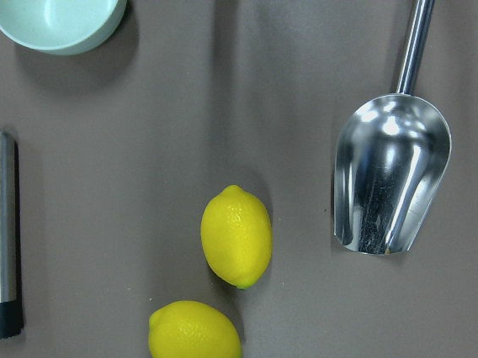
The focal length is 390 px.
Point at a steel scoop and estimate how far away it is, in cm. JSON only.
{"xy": [394, 143], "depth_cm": 34.7}
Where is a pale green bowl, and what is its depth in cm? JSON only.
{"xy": [55, 27], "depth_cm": 40.5}
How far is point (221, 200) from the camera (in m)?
0.344
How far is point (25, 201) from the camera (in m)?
0.408
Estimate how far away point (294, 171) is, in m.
0.387
